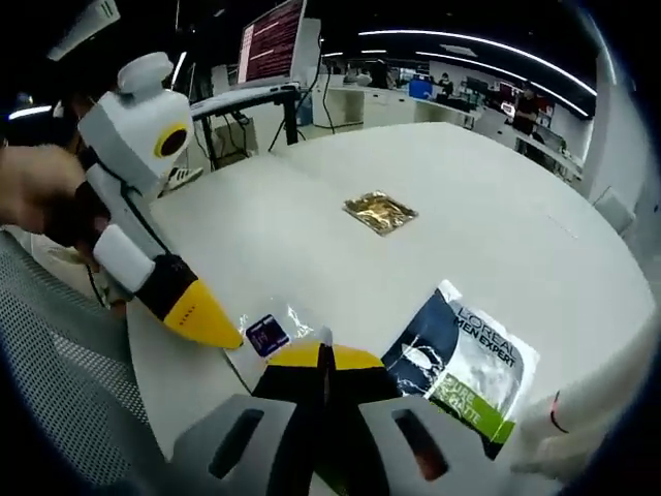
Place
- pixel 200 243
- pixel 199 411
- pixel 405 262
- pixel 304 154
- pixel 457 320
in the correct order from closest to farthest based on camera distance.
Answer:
pixel 199 411 < pixel 457 320 < pixel 405 262 < pixel 200 243 < pixel 304 154

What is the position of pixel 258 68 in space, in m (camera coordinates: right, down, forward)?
(-0.180, -0.472, 0.405)

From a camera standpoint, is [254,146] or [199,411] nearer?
[199,411]

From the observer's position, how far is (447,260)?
0.181 meters

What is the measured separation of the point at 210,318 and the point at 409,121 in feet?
8.823

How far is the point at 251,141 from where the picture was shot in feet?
5.901

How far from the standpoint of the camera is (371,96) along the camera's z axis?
224.8 cm

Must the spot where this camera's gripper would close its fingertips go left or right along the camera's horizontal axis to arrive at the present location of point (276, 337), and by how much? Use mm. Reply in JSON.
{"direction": "left", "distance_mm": 46}

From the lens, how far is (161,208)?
0.906ft

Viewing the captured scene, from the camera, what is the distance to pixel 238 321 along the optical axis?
144 millimetres

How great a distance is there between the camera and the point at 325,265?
18.3 cm

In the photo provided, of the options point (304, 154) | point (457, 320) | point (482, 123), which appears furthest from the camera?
point (482, 123)

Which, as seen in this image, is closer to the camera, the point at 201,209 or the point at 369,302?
the point at 369,302

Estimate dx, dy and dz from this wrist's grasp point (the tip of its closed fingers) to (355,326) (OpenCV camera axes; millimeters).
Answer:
(8, -3, 14)

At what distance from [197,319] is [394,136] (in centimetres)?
55.7

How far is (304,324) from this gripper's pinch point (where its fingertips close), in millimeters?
32

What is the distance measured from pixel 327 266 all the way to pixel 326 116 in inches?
142.18

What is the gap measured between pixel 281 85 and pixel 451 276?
0.447 m

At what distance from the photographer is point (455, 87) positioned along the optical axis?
10.634ft

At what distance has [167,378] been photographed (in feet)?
0.343

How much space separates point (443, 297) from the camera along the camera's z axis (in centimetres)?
15.0

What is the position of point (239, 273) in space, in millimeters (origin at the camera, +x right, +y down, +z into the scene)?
(-77, 21, 178)

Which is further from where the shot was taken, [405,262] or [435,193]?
[435,193]

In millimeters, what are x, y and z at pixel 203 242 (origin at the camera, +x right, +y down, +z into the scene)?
(-134, -7, 210)

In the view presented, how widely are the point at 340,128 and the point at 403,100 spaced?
1.432m

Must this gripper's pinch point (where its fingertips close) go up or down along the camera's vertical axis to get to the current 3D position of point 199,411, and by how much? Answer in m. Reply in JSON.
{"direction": "down", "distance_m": 0.049}

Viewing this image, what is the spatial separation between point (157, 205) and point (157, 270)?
30.8 centimetres
